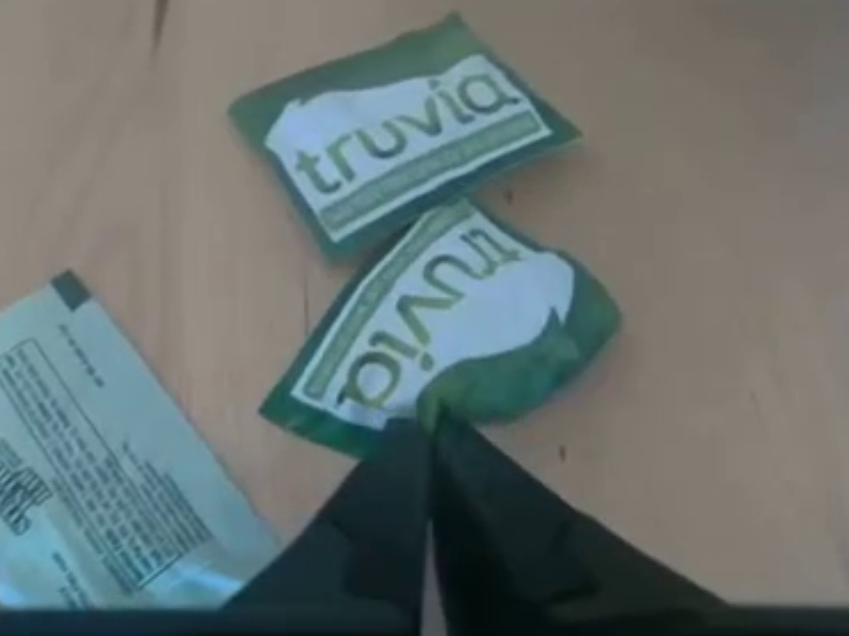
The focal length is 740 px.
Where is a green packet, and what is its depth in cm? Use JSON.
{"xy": [392, 126], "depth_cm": 11.8}
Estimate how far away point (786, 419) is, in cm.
10.6
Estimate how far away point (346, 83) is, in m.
0.12
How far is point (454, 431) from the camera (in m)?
0.10
